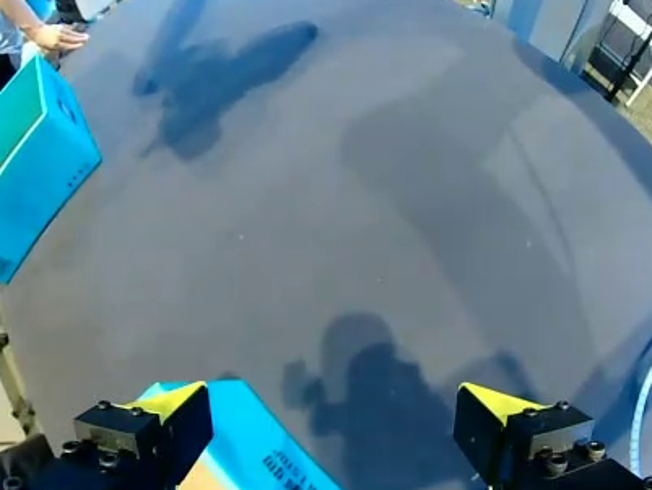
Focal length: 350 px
Checking: how far is the surface at x=57, y=176 from my camera right now?
Answer:
15.9 inches
When you look at this photo, can you tell me which of the two, the surface at x=77, y=238 or the surface at x=160, y=74, is positioned farther away from the camera that took it?
Answer:
the surface at x=160, y=74
Give the depth of the surface at x=277, y=350 relative to the camera.
Answer:
12.9 inches
Identify the one closer to the camera: the surface at x=290, y=433 or the surface at x=360, y=126.
Answer:
the surface at x=290, y=433
How far off is the surface at x=368, y=424 from whoever took this picture?
Answer:
11.5 inches
How much distance lies between the surface at x=290, y=433 and the surface at x=360, y=126, point to point?
Answer:
13.9 inches
